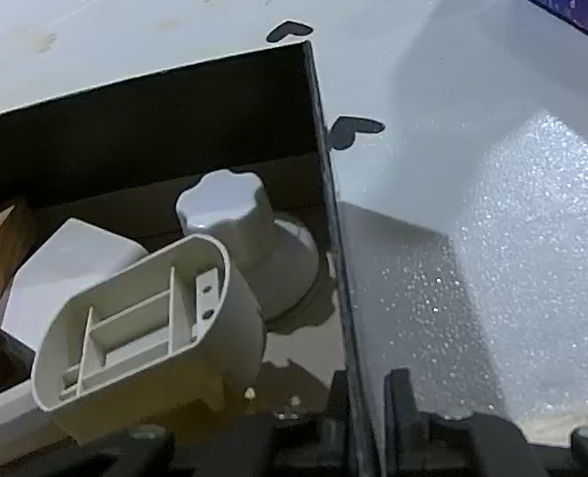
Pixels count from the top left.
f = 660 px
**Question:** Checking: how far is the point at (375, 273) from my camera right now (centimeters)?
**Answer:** 22.2

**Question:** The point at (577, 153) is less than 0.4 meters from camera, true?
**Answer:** Yep.

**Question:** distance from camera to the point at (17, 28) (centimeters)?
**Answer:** 48.2

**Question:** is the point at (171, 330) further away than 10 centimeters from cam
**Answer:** Yep.

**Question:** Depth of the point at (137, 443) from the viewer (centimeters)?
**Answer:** 8.2

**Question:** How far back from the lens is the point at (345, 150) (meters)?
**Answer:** 0.276

